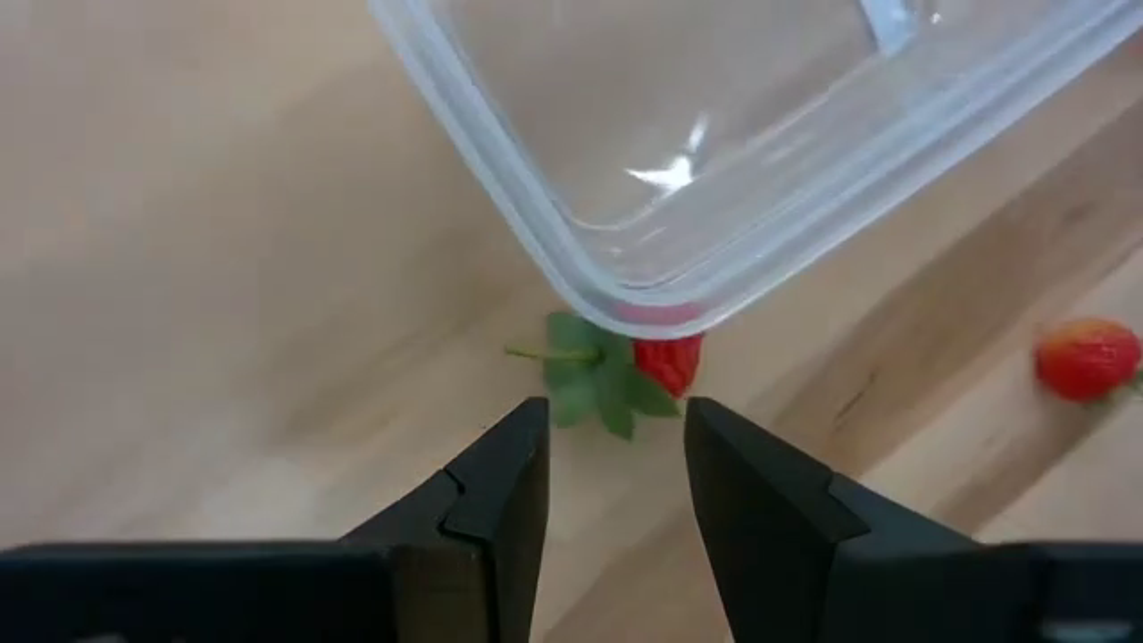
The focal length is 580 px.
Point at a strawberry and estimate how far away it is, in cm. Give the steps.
Position in the image: (1090, 354)
Endpoints: (1089, 318), (1089, 400)
Size in the image = 400 - 318 = 82 px
Physical size ≈ 2.6 cm
Distance from the camera = focal length × physical size / size in the image = 580 × 2.6 / 82 = 18.4 cm
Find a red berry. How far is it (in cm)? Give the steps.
Position in the image: (665, 356)
Endpoints: (641, 369), (697, 366)
Size in the image = √((697 - 641)² + (369 - 366)²) = 56 px
Physical size ≈ 1.6 cm
Distance from the camera = focal length × physical size / size in the image = 580 × 1.6 / 56 = 16.6 cm
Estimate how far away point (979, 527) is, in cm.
19.2
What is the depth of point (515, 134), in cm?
15.0
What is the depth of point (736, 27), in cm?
16.2
